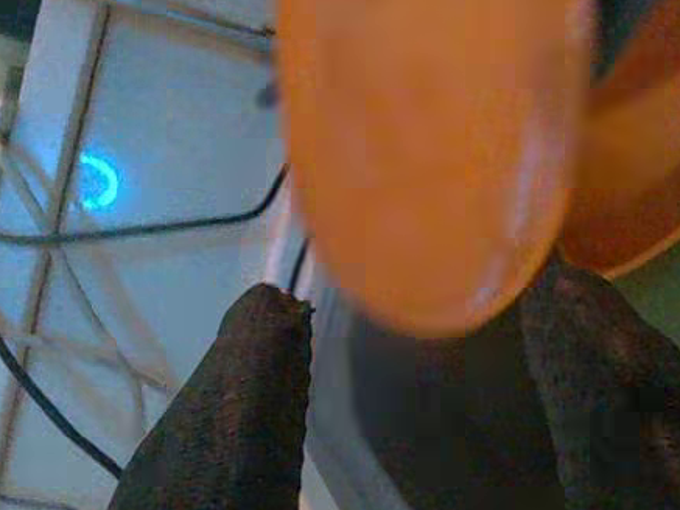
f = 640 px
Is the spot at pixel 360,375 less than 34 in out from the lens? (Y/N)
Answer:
Y
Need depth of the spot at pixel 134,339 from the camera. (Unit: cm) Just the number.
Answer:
47.0
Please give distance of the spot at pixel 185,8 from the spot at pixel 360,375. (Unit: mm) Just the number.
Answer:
274
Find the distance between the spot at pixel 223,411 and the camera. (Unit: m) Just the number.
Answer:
0.069
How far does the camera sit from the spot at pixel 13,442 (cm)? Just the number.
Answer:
44.9
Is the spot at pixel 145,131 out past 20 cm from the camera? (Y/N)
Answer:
Y
